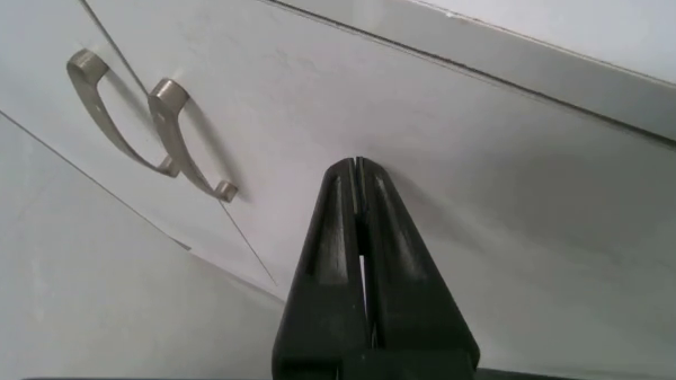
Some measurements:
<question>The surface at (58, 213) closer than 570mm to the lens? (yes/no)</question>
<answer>No</answer>
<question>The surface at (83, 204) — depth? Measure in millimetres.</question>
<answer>Somewhere near 948mm.</answer>
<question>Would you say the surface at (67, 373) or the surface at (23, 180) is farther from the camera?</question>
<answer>I'd go with the surface at (23, 180).</answer>
